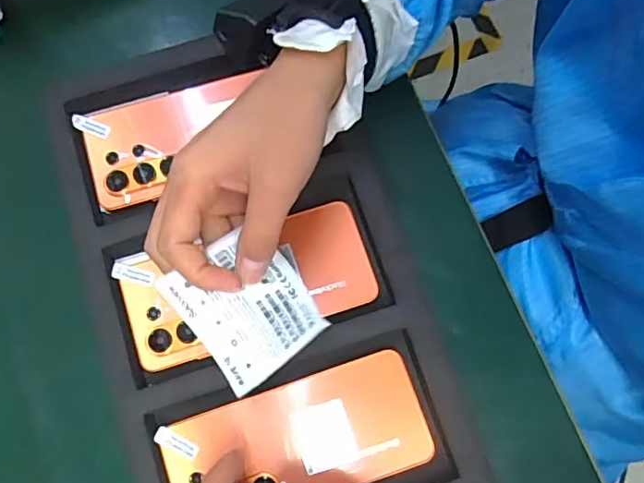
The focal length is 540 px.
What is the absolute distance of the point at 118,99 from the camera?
1.377 ft

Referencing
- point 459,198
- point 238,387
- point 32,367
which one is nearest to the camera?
point 238,387

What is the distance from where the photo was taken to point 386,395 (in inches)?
13.96

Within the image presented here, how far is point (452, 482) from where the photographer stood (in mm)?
331

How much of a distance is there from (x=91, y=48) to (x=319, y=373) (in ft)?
1.151

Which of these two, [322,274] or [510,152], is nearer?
[322,274]

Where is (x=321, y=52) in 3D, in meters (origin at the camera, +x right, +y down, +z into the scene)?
(-0.001, -0.106, 0.313)

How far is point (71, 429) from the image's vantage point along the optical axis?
363 millimetres

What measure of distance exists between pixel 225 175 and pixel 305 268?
0.111 metres

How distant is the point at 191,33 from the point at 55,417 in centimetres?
36.0

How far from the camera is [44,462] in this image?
35.6 cm

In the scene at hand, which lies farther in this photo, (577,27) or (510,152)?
(510,152)

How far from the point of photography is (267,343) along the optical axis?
1.015 ft

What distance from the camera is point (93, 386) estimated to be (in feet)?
1.222

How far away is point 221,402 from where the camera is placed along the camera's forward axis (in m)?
0.351

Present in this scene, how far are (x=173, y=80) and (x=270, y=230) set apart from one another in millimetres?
187

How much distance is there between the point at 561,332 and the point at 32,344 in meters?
0.415

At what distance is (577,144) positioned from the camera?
1.238 ft

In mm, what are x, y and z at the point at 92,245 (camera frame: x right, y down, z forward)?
(-162, 3, 379)

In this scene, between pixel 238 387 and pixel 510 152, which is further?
pixel 510 152

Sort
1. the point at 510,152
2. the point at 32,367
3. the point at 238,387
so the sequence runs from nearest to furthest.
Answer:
the point at 238,387 → the point at 32,367 → the point at 510,152

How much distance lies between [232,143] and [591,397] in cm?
38.1

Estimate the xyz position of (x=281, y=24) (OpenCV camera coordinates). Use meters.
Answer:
(-0.026, -0.137, 0.355)
